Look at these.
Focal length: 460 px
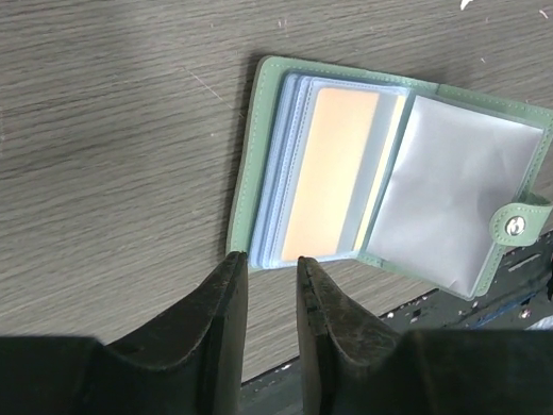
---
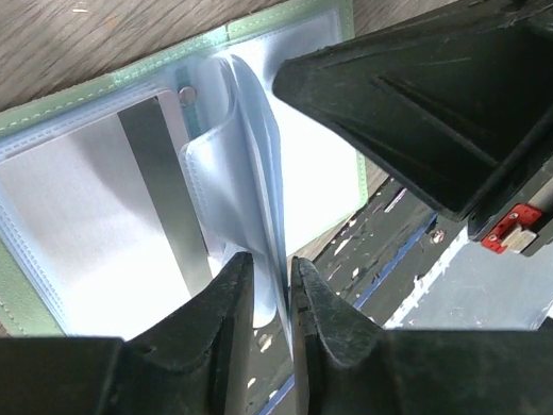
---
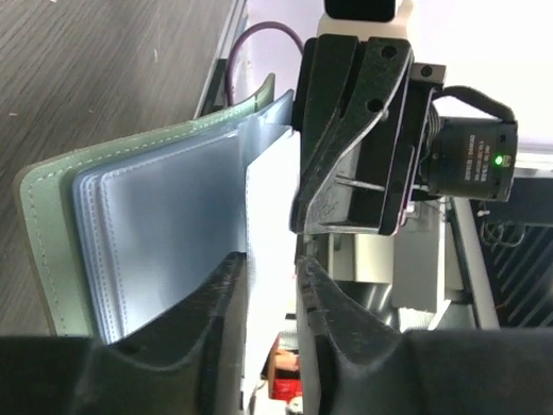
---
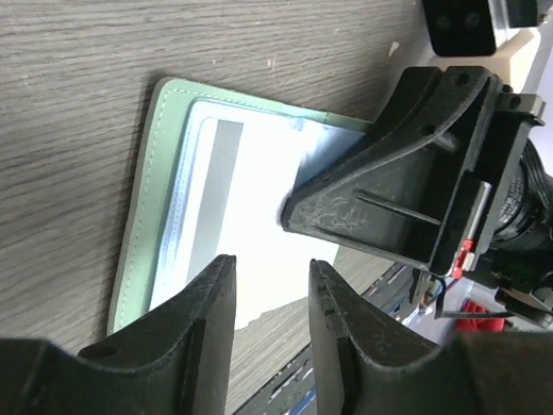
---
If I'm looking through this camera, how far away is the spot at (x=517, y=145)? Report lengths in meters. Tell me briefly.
Maybe 0.217 metres.
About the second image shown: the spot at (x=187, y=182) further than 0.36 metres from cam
No
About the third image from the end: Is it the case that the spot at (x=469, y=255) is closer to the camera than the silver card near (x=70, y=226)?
No
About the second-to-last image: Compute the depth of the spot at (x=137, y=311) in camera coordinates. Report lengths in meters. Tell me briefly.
It's 0.138 metres away.
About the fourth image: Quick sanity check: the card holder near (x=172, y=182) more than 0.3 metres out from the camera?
No
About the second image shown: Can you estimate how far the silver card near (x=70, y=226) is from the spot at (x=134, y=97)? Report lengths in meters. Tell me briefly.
It comes to 0.046 metres.
